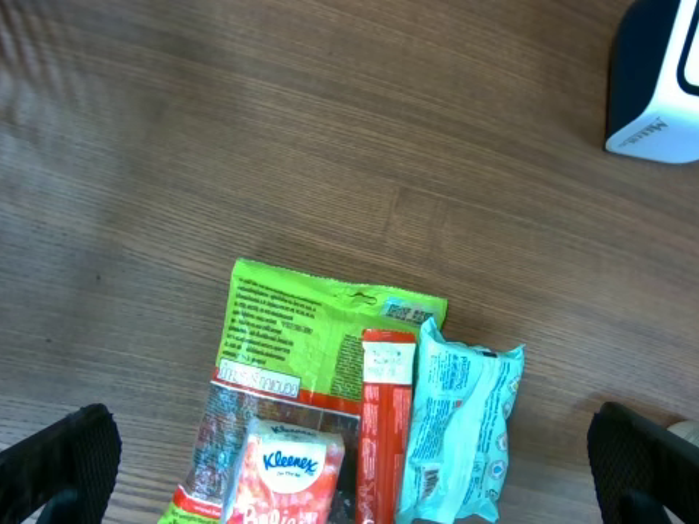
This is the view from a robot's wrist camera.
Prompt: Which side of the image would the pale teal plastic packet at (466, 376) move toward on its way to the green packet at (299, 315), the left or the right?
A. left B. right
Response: A

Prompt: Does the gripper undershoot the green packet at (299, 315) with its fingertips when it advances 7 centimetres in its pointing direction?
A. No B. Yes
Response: B

